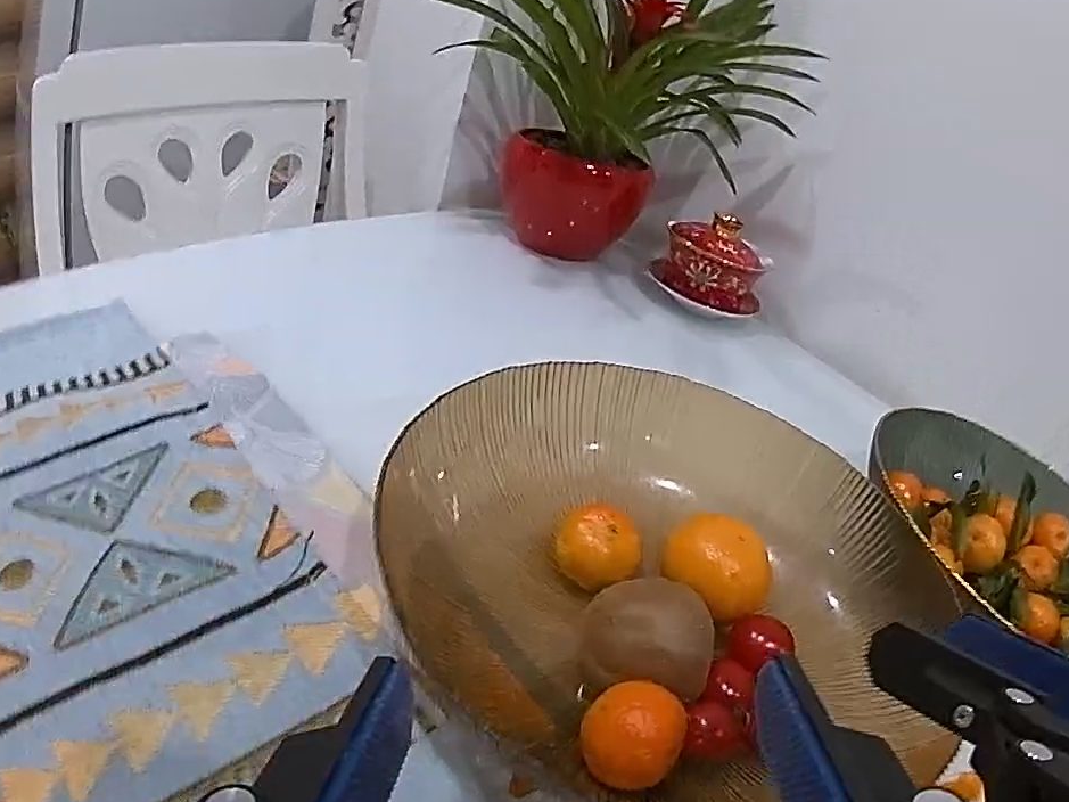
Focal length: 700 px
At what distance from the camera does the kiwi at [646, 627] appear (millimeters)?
About 275 mm.
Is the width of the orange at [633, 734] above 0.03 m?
yes
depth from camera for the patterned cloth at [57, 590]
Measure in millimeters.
The depth is 228 mm.
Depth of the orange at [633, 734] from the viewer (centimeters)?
It's 24 cm away.
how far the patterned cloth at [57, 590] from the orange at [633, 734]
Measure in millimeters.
About 237 mm, straight-line.
